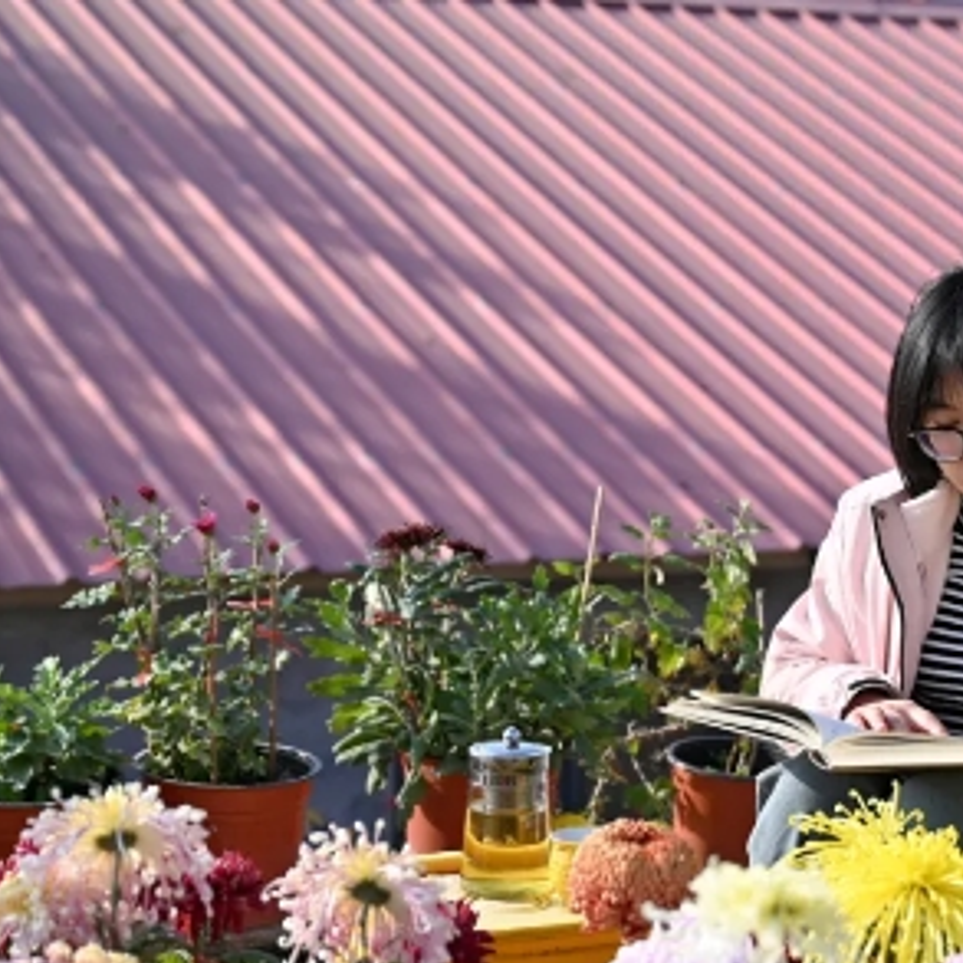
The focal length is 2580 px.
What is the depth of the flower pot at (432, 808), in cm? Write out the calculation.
Edges: (427, 762), (420, 854)
Actual span ≈ 15.7 cm
Span in pixels = √((427 - 420)² + (854 - 762)²) = 92 px
Depth = focal length · actual span / span in pixels = 2580 · 15.7 / 92 = 440.3 cm
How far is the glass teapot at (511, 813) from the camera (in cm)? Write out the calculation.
Edges: (508, 727), (507, 900)
Actual span ≈ 24.7 cm
Span in pixels = √((508 - 507)² + (900 - 727)²) = 173 px
Depth = focal length · actual span / span in pixels = 2580 · 24.7 / 173 = 368.4 cm
